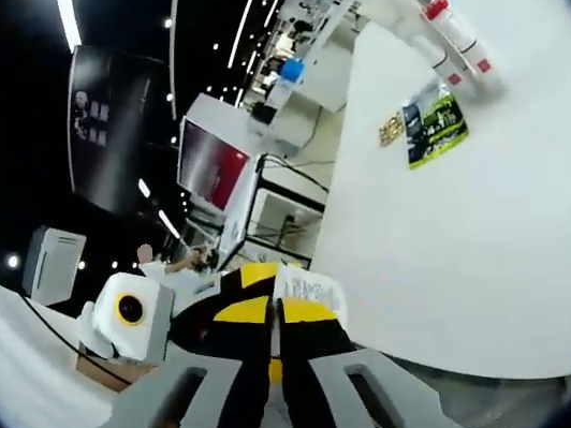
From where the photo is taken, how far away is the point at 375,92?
0.498m

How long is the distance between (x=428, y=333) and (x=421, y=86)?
406 millimetres

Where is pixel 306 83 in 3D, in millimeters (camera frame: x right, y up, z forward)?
(285, 1665, 2552)

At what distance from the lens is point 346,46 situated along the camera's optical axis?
87.62 inches

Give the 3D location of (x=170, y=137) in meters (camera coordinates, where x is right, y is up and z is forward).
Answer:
(-2.420, 1.579, 4.140)

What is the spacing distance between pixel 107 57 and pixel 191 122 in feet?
1.114

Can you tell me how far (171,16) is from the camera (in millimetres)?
1731

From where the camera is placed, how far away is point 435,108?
275 millimetres

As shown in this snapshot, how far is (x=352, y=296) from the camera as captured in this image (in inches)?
12.65

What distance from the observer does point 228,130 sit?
163.86 inches

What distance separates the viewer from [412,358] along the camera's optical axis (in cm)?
17.6

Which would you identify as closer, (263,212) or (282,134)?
(263,212)

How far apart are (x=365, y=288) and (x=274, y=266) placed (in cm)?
20.8

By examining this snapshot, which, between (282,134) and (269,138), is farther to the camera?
(269,138)

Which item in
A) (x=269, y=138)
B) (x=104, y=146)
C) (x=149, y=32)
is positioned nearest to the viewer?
(x=104, y=146)

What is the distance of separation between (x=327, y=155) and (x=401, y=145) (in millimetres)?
2451

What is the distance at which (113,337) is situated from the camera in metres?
0.113

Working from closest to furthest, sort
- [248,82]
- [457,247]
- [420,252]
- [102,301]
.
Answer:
[102,301] < [457,247] < [420,252] < [248,82]

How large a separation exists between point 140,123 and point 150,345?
0.594 meters

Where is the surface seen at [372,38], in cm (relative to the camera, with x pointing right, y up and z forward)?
(34.4, 65.5, 62.0)

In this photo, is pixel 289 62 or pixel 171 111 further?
pixel 171 111

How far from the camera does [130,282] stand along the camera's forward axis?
148mm

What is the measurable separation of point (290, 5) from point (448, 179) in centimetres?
556.2
